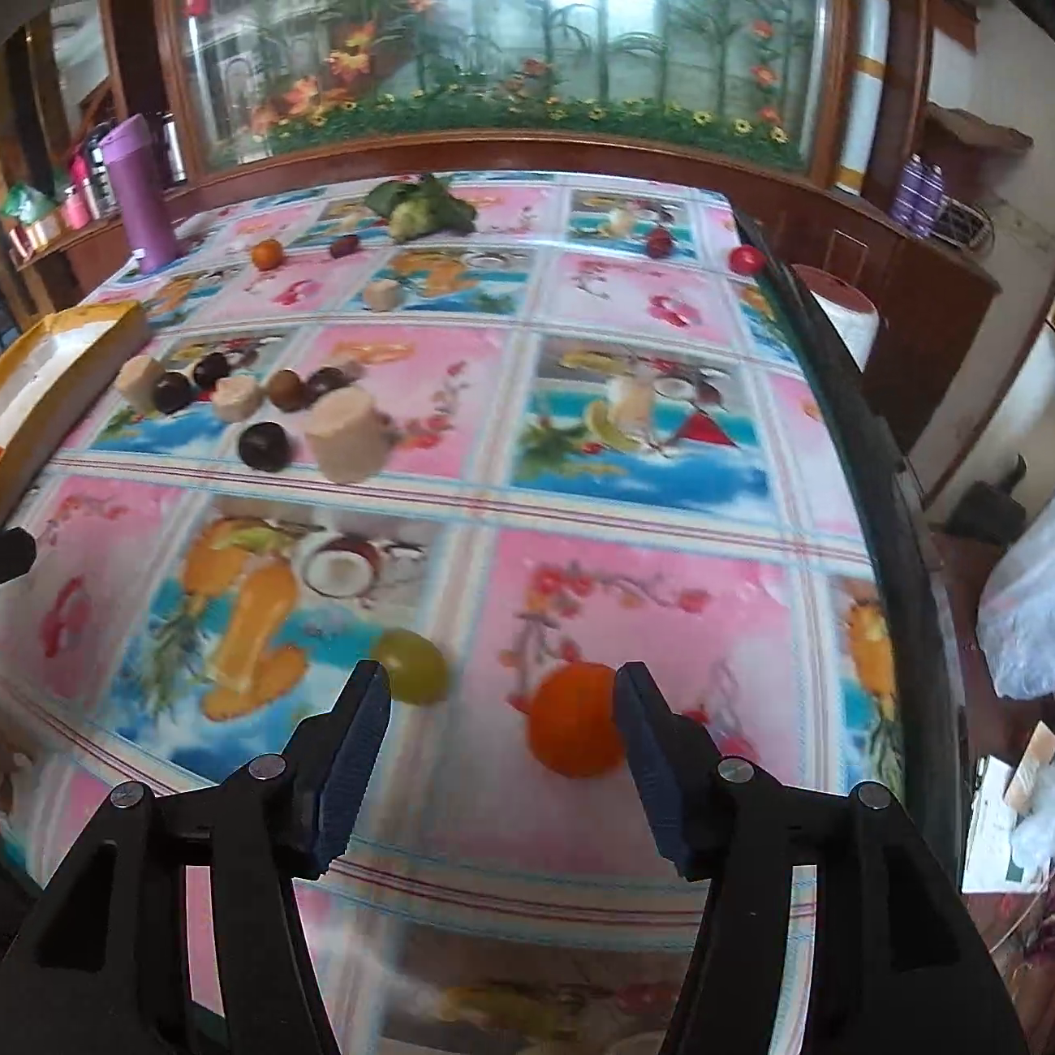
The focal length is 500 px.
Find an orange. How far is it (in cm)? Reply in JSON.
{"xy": [573, 738], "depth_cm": 13.1}
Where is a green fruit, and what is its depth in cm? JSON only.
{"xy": [415, 665], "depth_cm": 14.9}
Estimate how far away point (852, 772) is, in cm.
13.1
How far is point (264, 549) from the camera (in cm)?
19.8
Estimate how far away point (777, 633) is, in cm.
16.7
